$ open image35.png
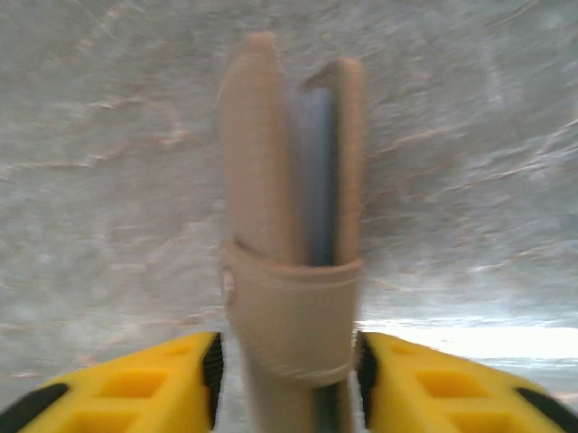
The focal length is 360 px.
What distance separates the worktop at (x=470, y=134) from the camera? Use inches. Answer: 5 inches.
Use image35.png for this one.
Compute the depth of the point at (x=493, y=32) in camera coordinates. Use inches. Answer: 4 inches.
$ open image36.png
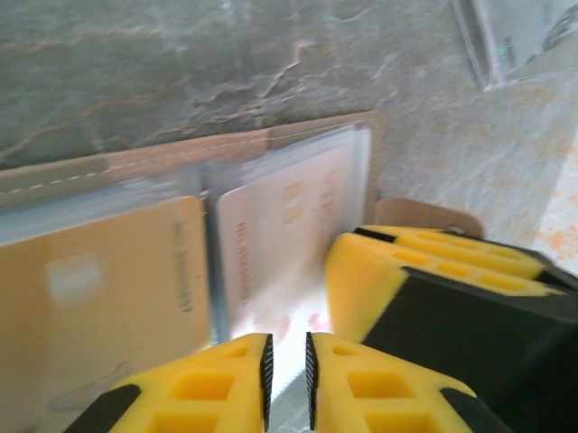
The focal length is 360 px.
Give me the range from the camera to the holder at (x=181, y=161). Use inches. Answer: 3 inches.
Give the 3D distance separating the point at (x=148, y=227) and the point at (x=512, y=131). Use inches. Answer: 11 inches.
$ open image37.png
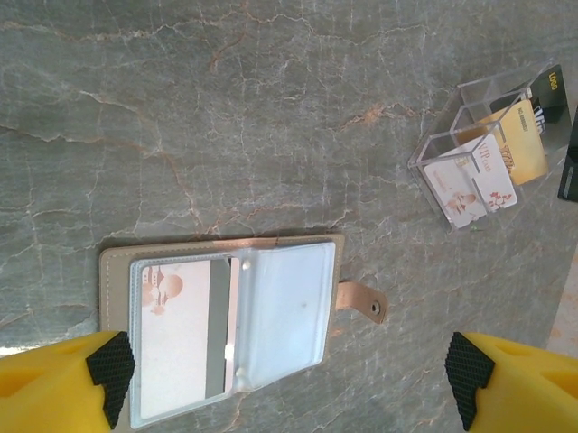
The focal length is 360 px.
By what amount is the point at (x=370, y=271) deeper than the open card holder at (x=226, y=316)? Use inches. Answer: 3 inches.
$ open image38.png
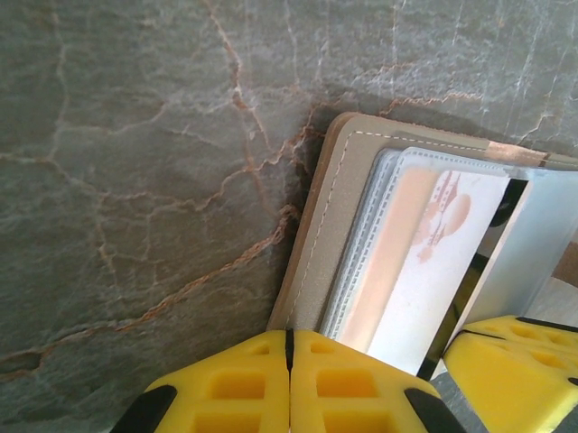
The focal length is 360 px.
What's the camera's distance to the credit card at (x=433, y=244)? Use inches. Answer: 4 inches.
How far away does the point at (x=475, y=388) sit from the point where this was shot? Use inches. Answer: 5 inches.
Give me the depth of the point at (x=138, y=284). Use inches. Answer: 3 inches.
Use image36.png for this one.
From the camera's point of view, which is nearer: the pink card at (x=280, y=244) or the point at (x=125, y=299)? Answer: The point at (x=125, y=299).
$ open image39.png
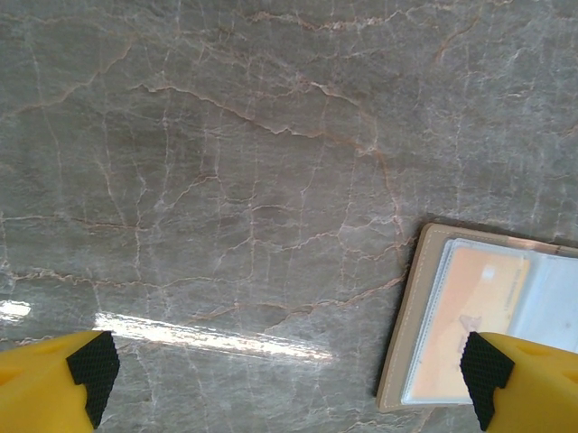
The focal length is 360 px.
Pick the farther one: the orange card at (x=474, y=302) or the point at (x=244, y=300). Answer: The orange card at (x=474, y=302).
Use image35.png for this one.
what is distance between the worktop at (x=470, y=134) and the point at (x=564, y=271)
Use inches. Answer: 2 inches.
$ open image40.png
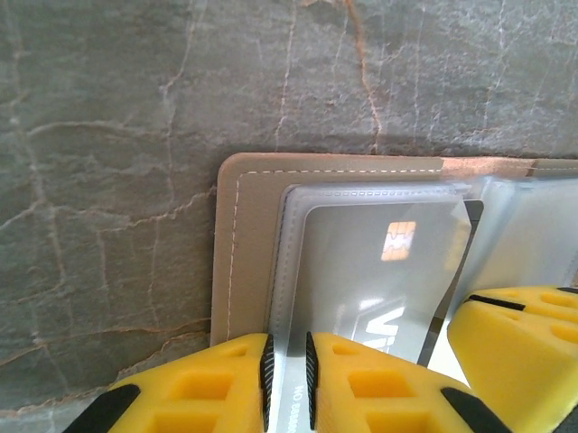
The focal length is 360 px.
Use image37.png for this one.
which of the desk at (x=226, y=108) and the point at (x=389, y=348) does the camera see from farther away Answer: The point at (x=389, y=348).
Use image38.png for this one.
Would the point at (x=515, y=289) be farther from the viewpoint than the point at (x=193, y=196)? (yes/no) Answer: Yes.
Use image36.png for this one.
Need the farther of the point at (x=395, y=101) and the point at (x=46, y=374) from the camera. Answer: The point at (x=395, y=101).
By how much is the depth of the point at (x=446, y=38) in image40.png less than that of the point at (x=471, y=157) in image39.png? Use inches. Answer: 4 inches.
